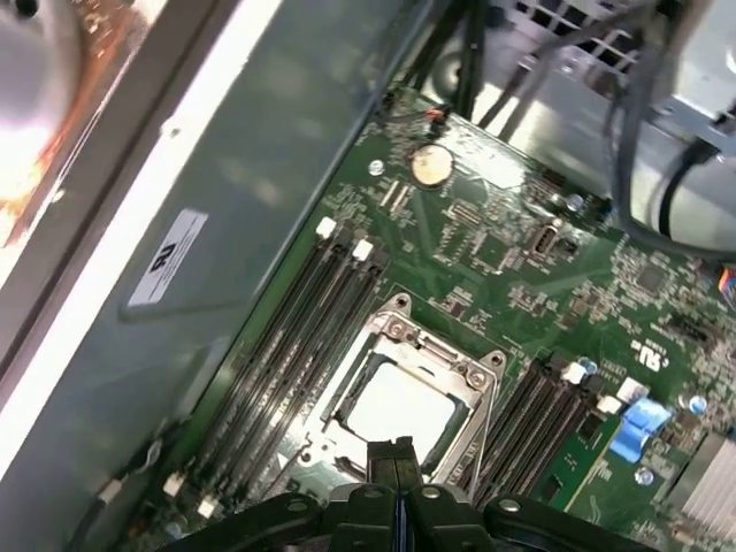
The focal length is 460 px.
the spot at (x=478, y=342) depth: 23.0cm
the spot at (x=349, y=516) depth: 9.6cm
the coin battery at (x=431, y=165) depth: 22.5cm
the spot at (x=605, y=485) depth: 22.6cm
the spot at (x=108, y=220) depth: 8.5cm
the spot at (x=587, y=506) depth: 22.7cm
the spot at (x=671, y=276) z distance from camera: 22.5cm
